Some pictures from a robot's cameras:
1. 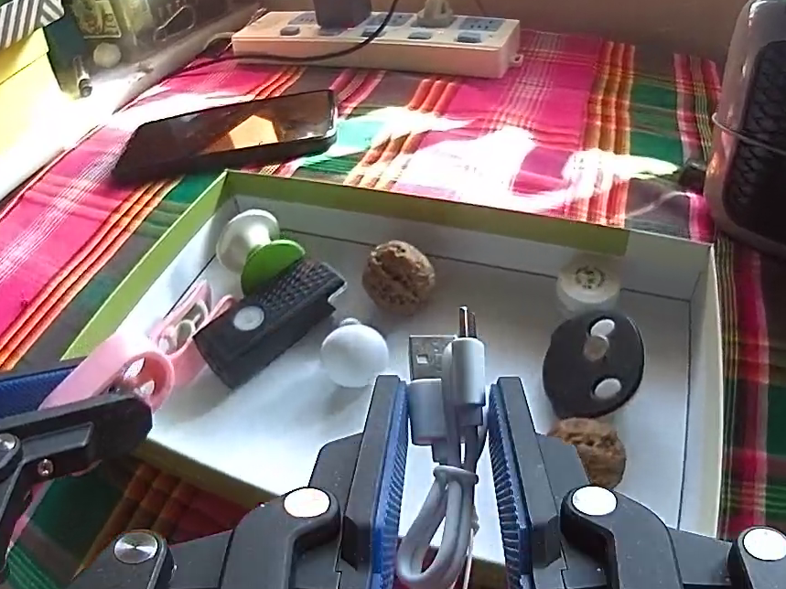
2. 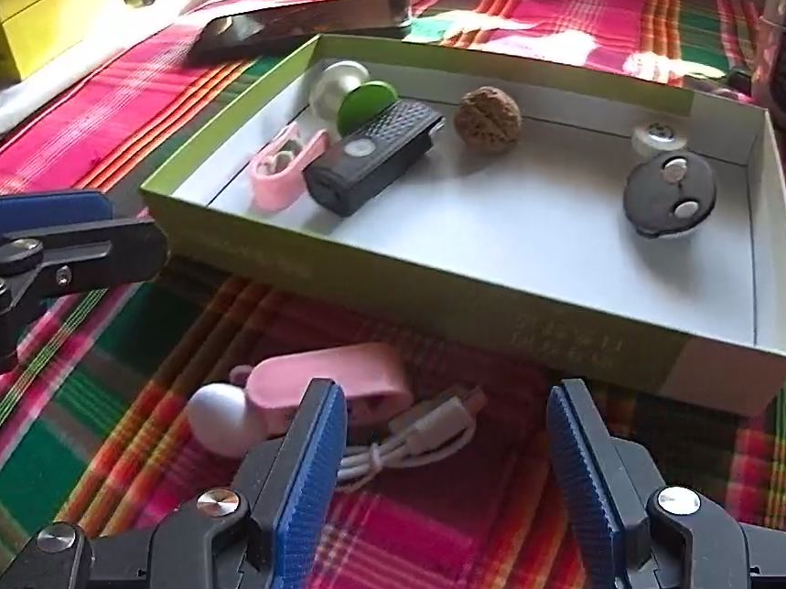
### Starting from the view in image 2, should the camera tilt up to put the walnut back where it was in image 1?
yes

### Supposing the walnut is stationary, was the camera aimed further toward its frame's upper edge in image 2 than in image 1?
no

